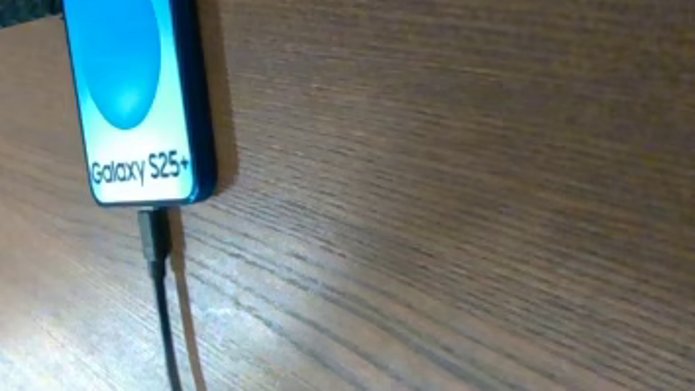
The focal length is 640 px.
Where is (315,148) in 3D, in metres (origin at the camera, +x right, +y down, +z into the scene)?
(-0.009, -0.013, 0.177)

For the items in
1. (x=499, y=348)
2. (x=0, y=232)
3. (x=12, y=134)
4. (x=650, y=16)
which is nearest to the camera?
(x=650, y=16)

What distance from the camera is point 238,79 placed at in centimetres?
19.3

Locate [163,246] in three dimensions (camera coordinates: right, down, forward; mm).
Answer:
(-67, 19, 229)

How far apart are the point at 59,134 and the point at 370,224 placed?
6.85 inches

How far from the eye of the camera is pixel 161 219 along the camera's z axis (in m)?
0.228

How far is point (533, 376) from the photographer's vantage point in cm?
14.4

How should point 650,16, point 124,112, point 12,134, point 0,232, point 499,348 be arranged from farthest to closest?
1. point 0,232
2. point 12,134
3. point 124,112
4. point 499,348
5. point 650,16

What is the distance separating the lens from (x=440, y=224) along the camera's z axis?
154mm

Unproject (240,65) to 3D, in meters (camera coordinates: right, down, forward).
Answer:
(-0.033, -0.039, 0.192)

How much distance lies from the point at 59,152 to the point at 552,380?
228 millimetres

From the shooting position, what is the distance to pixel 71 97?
0.263 metres

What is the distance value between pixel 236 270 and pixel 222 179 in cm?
3.0

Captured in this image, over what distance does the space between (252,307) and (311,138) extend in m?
0.062

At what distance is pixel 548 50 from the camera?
13.2 cm

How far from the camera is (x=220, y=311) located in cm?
21.6

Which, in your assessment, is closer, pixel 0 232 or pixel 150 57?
pixel 150 57

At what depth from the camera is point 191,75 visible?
0.654ft

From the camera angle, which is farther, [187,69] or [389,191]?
[187,69]

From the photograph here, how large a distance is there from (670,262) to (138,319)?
199 millimetres

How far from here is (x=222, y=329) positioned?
0.711 ft

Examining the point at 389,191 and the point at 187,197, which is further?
the point at 187,197

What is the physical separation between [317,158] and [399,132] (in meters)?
0.029
